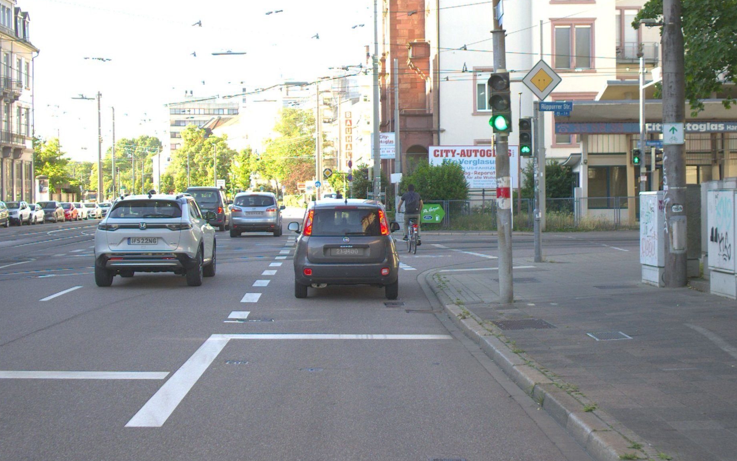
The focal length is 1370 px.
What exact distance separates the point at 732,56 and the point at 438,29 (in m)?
58.8

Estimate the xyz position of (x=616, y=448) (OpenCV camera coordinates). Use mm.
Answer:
(1459, 1274, 8069)

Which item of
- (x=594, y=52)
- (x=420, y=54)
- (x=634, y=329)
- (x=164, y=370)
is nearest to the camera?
(x=164, y=370)

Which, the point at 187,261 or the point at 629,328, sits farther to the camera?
the point at 187,261

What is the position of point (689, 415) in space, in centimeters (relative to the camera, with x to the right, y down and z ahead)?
(213, 122, 907)

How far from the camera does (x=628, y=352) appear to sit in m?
12.9

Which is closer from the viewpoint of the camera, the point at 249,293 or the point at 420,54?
the point at 249,293

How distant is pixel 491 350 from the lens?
47.4ft

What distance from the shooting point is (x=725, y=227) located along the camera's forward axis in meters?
18.3

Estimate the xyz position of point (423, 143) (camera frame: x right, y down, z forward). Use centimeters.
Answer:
(294, -458, 7270)

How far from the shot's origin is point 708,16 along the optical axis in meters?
20.4

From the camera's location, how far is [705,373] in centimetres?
1126

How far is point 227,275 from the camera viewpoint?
2579 centimetres

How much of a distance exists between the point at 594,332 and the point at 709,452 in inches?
275

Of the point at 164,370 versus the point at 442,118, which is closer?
the point at 164,370

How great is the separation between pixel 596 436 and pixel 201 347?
22.2 feet

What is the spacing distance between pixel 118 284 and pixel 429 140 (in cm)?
5073

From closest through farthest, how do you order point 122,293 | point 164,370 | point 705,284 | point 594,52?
point 164,370 → point 705,284 → point 122,293 → point 594,52

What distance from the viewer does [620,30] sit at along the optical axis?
7190 cm

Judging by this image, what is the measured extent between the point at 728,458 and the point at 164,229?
1530 cm

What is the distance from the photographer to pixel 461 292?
2150 cm

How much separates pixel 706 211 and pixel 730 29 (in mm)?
2703

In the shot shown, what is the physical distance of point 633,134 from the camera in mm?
64299
